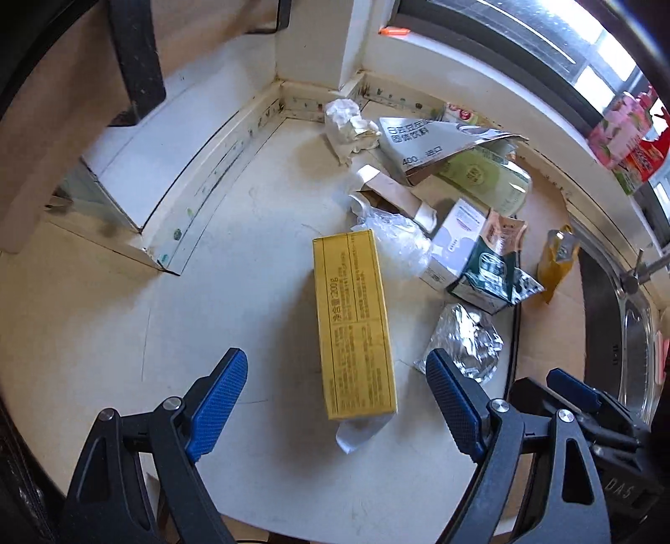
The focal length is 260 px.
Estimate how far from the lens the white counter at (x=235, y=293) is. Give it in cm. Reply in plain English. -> From the lens, the white counter at (x=235, y=293) is about 20.2 cm away.
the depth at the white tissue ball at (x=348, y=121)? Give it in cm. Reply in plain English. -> The distance between the lens and the white tissue ball at (x=348, y=121) is 22.2 cm.
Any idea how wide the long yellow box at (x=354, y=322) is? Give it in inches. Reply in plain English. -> Measured across, the long yellow box at (x=354, y=322) comes to 1.5 in.
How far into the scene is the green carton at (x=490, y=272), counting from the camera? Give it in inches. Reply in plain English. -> The camera is separated from the green carton at (x=490, y=272) by 7.7 in.
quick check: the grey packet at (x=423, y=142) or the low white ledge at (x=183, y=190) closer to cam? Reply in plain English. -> Between the grey packet at (x=423, y=142) and the low white ledge at (x=183, y=190), the one that comes first in depth is the low white ledge.
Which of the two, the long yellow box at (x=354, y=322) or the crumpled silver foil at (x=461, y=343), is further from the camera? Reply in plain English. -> Out of the long yellow box at (x=354, y=322) and the crumpled silver foil at (x=461, y=343), the one further from the camera is the crumpled silver foil.
